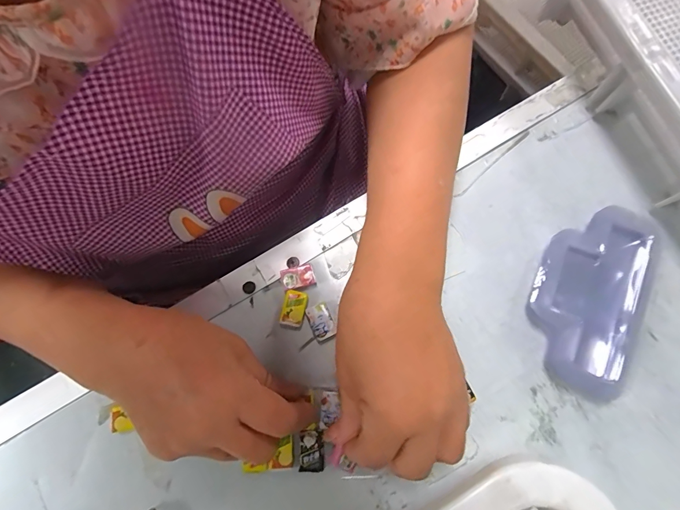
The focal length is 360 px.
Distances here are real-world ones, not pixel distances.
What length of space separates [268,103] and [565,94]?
10.76 inches

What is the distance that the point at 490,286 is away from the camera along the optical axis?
0.28 metres

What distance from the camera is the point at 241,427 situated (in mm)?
205

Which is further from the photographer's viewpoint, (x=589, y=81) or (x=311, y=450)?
(x=589, y=81)

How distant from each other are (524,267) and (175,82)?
0.880ft

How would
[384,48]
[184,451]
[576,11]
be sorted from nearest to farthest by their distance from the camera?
[184,451]
[384,48]
[576,11]

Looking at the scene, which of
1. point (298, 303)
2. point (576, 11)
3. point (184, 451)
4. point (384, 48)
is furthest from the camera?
point (576, 11)

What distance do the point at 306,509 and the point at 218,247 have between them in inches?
8.27

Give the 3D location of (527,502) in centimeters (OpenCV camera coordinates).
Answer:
(9.4, 12.4, 18.3)

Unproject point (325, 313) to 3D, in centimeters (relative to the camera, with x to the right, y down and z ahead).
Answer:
(-1.1, 4.4, 27.3)

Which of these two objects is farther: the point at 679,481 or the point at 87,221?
the point at 679,481

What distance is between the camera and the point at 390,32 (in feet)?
0.76

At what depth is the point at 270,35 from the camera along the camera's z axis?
18.5cm

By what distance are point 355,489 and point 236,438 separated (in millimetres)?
99

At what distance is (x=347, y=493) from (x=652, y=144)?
0.36 metres

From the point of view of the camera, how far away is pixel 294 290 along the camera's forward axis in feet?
0.91

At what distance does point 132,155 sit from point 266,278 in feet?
0.43

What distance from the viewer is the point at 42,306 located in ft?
0.72

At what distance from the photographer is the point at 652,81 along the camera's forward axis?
0.25 m

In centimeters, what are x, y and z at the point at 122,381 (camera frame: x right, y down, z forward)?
(-12.5, 7.3, 20.9)

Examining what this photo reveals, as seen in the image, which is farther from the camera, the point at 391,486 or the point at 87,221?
the point at 391,486

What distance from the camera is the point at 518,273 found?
0.29 meters

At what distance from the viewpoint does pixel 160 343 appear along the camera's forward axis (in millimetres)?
209
